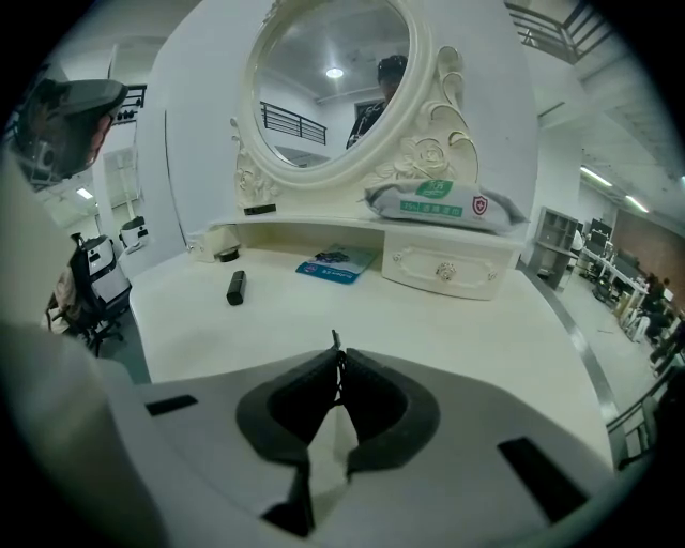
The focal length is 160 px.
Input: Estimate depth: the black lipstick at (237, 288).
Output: 20.2 cm
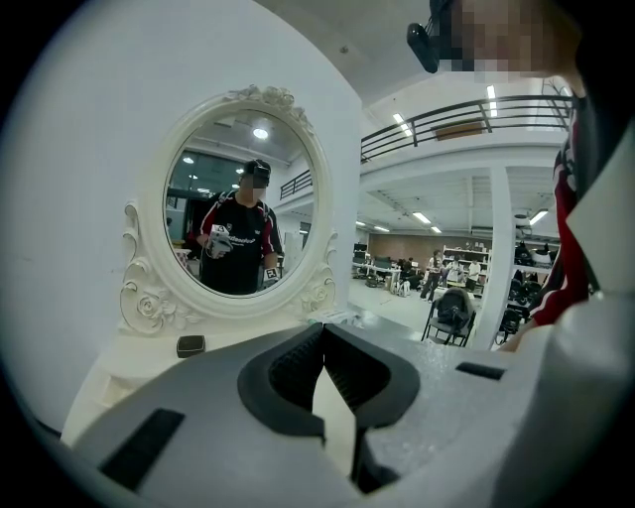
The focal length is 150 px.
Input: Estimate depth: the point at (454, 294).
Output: 133.0 cm
